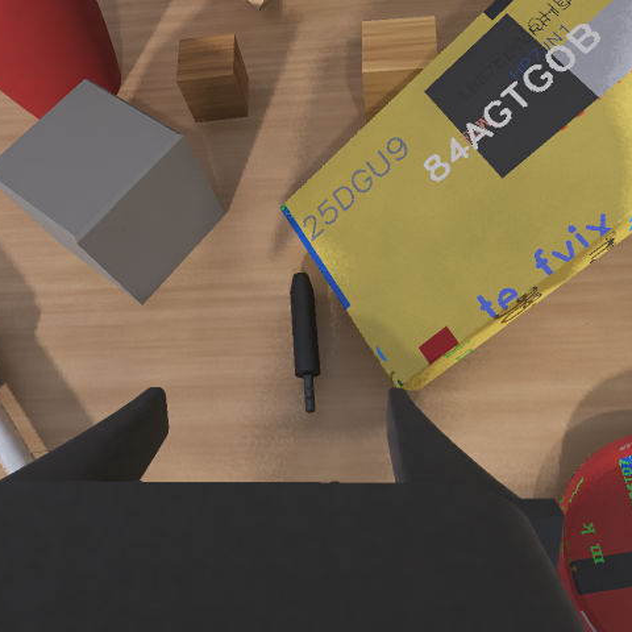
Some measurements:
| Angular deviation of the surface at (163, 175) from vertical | 0 deg |
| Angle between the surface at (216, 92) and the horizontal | 90 deg |
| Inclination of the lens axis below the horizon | 66 deg |
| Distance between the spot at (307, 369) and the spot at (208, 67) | 0.140 meters |
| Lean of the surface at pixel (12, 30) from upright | 4 deg |
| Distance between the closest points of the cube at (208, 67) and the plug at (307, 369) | 0.092 meters |
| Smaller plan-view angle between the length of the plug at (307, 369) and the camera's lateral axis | 86 deg |
